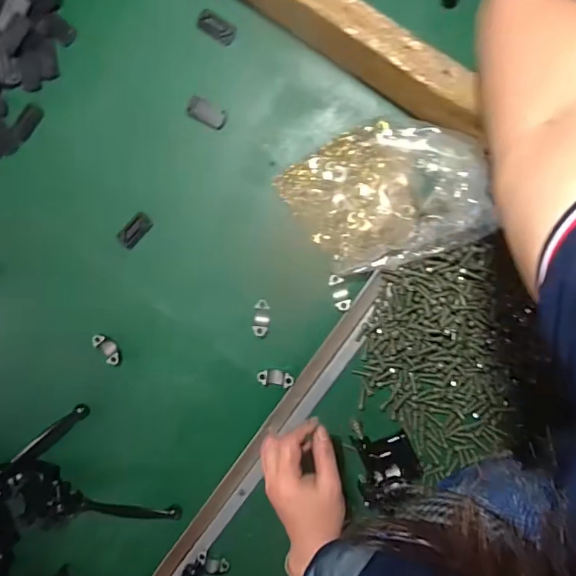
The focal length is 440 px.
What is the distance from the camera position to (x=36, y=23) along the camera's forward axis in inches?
21.01

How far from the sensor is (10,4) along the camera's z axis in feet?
1.736

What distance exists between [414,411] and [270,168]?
343 millimetres

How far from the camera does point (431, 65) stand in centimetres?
41.0

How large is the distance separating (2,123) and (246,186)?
1.079ft

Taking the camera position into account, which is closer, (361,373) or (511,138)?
(511,138)

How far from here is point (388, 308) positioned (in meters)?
0.520

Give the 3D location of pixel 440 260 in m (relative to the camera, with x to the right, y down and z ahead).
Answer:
(0.172, -0.031, 0.491)

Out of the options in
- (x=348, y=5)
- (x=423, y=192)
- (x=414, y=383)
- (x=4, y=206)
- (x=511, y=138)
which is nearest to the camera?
(x=511, y=138)

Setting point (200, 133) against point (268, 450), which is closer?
point (268, 450)

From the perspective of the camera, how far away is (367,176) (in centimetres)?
47.8

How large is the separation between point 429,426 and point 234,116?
1.451ft

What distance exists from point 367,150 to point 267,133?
4.87 inches

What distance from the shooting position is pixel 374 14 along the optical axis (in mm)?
403

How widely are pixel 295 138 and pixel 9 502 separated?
62.2 centimetres

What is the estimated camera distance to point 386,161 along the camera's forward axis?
0.474 meters

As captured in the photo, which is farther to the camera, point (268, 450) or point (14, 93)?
point (14, 93)

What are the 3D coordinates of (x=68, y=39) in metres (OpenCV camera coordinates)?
(-0.270, -0.305, 0.537)

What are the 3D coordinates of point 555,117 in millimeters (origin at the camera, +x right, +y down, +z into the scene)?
(144, -92, 234)

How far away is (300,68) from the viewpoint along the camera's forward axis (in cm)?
50.8

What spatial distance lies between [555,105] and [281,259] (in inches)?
13.43

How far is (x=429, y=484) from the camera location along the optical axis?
540 millimetres

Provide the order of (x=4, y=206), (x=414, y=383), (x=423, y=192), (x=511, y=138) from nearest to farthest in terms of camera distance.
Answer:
(x=511, y=138), (x=423, y=192), (x=414, y=383), (x=4, y=206)
